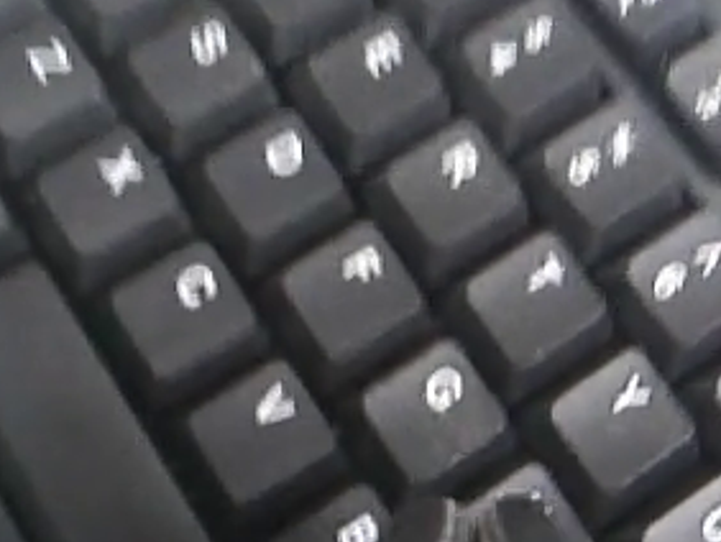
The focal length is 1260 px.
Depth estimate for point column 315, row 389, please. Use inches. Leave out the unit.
6
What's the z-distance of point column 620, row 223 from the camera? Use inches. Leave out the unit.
6
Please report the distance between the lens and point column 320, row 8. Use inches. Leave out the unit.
7
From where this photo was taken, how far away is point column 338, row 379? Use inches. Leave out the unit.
6
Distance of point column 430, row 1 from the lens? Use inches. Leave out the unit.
7
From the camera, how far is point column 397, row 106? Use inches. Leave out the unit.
7
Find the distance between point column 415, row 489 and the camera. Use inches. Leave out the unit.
6
